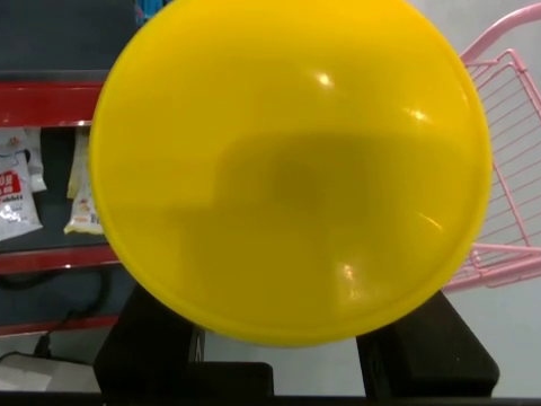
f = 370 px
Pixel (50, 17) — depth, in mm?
331
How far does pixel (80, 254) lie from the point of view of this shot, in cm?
68.4
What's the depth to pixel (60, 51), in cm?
31.3
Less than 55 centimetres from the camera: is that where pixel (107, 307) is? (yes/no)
No.
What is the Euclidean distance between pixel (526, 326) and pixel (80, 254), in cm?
145.4
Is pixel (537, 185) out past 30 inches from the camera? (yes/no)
Yes.
